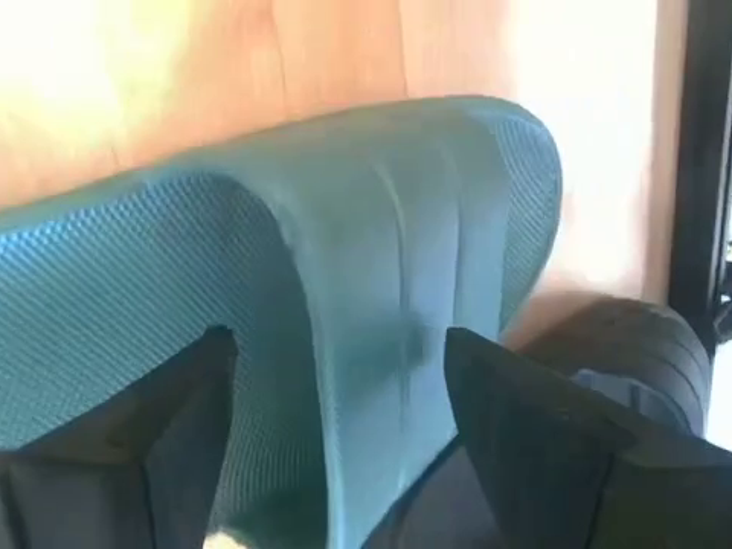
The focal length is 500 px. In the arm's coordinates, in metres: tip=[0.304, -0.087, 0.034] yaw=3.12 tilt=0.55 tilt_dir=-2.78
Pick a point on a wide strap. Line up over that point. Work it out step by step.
Wide strap: pixel (385, 290)
Going straight down, the gripper lands at: (345, 361)
Error right in the picture ≈ 0.007 m
Error up in the picture ≈ 0.015 m
Picture right, in the arm's axes = (cos(yaw), sin(yaw)) = (cos(3.12), sin(3.12)) = (-1.000, 0.022)
Picture up, in the arm's axes = (-sin(yaw), cos(yaw)) = (-0.022, -1.000)
Move = error right * picture right + error up * picture up = 0.007 * (-1.000, 0.022) + 0.015 * (-0.022, -1.000) = (-0.007, -0.015) m
Target = tip + move = (0.304, -0.087) + (-0.007, -0.015) = (0.297, -0.102) m
Length of the move = sqrt((-0.007)^2 + (-0.015)^2) = 0.017 m
Lined up already (within 0.02 m)? 0.017 < 0.02, so yes
